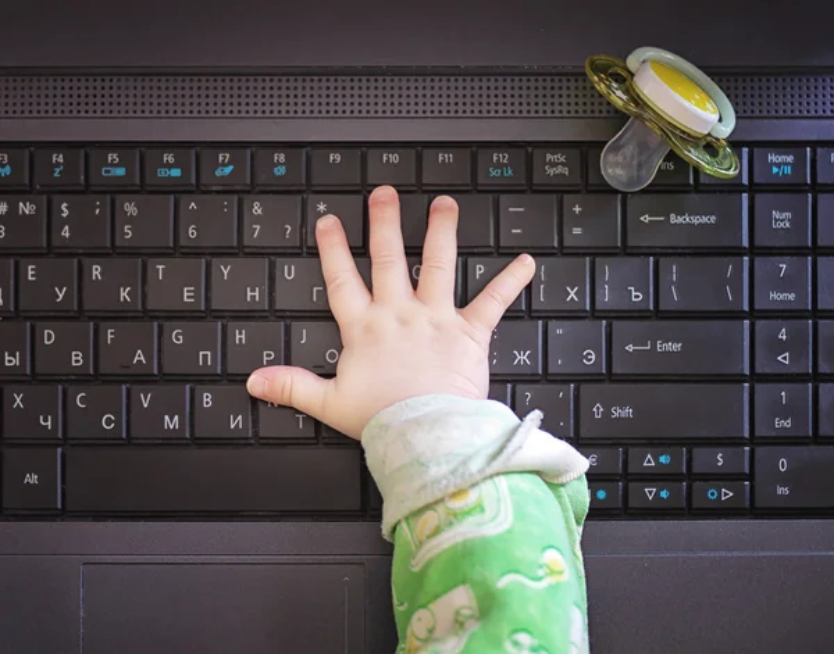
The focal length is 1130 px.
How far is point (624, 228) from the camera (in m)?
0.341
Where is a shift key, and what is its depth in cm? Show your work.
Pixel: (665, 411)
Endpoints: (580, 411), (748, 410)
Apparent size = sqrt((748 - 580)^2 + (411 - 410)^2) = 168 px
Real size ≈ 5.1 cm
Distance from the camera = focal length * real size / apparent size = 1130 * 5.1 / 168 = 34.3 cm
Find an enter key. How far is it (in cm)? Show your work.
Pixel: (680, 349)
Endpoints: (612, 349), (748, 347)
Apparent size = sqrt((748 - 612)^2 + (349 - 347)^2) = 136 px
Real size ≈ 4.1 cm
Distance from the camera = focal length * real size / apparent size = 1130 * 4.1 / 136 = 34.1 cm
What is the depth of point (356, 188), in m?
0.339
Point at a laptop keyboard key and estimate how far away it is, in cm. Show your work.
Pixel: (213, 481)
Endpoints: (66, 481), (360, 481)
Apparent size = 360 - 66 = 294 px
Real size ≈ 8.8 cm
Distance from the camera = focal length * real size / apparent size = 1130 * 8.8 / 294 = 33.8 cm
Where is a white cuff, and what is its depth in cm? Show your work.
Pixel: (456, 451)
Endpoints: (367, 457), (584, 457)
Apparent size = 584 - 367 = 217 px
Real size ≈ 6.0 cm
Distance from the camera = focal length * real size / apparent size = 1130 * 6.0 / 217 = 31.2 cm
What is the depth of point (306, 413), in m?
0.336
